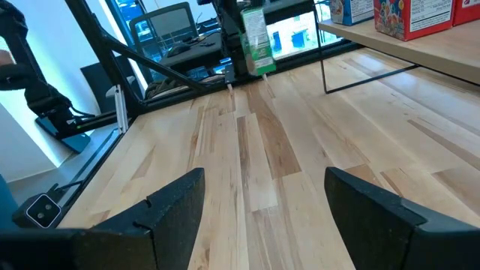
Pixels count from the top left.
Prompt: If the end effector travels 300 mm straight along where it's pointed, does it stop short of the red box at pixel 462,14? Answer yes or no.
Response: no

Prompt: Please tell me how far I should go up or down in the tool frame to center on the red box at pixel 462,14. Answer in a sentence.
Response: The up/down offset of the red box at pixel 462,14 from the tool axis, in the gripper's frame, is 83 mm up.

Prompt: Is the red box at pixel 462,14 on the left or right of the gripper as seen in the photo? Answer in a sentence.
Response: The lateral correction needed for the red box at pixel 462,14 is to the right.

